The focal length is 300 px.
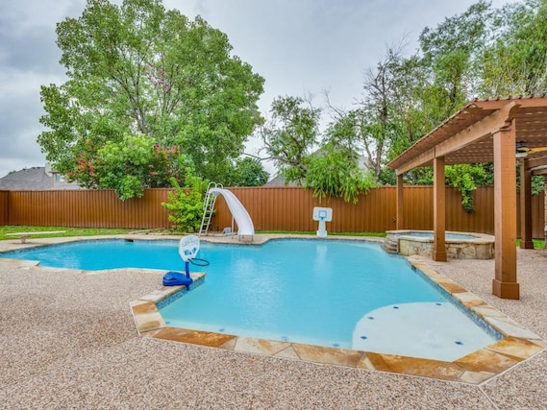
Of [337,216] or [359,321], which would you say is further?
[337,216]

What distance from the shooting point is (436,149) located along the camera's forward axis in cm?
559

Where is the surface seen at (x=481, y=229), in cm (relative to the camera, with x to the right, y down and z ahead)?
(656, 79, 955)

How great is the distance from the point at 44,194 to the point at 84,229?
271cm

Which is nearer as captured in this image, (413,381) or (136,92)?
(413,381)

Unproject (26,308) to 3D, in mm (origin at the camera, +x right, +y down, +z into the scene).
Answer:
(-2614, 1098, 3144)

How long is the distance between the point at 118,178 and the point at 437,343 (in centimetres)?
1173

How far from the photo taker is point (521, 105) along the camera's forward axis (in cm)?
316

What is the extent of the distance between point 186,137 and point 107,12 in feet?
21.0

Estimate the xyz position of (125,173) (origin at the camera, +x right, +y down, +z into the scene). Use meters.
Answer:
(-5.78, -1.24, 11.64)

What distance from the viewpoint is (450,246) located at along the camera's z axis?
19.2 ft

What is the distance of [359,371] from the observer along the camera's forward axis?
6.37 ft

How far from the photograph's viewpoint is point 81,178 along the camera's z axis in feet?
40.0

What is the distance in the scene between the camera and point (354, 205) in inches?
410

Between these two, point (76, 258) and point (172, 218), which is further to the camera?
point (172, 218)

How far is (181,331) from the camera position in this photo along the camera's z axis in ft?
8.38

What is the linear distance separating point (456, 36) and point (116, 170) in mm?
16911

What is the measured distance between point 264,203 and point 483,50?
38.7 ft

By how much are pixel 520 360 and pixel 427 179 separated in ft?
34.1

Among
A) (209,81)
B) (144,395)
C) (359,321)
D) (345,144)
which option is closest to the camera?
(144,395)

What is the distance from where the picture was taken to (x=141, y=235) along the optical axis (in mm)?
9601

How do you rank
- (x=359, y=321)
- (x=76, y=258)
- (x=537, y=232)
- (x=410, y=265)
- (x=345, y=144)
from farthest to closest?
1. (x=345, y=144)
2. (x=537, y=232)
3. (x=76, y=258)
4. (x=410, y=265)
5. (x=359, y=321)

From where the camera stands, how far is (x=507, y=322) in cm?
274
